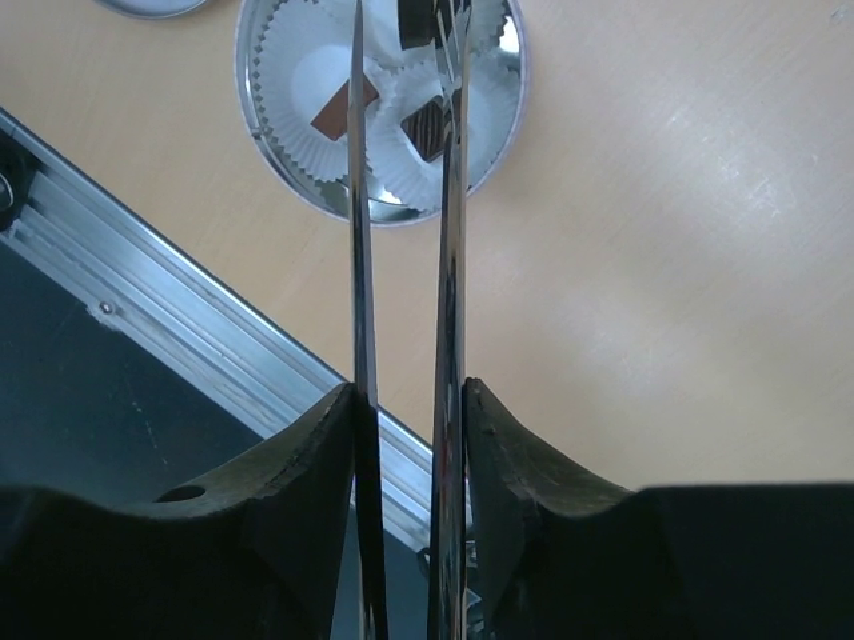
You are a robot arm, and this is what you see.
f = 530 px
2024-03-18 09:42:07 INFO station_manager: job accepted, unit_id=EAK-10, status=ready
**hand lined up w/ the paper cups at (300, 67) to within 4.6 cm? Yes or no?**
No

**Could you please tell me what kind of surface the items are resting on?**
They are resting on a smooth, light tan tabletop that looks like pale wood.

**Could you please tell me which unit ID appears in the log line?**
The unit ID is EAK-10.

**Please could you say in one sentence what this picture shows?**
It shows a gripper with long metal tongs held over a round metal dish of small brown and dark pieces in white paper liners.

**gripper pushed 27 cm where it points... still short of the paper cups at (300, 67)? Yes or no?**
No

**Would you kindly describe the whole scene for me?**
A two-jawed gripper with long, shiny metal tongs reaches over a light tan tabletop towards a round metal dish. The dish holds white fluted paper liners with small brown and dark pieces that look like chocolates. A metal rail runs diagonally along the table's edge, with a dark area beyond it at the lower left.

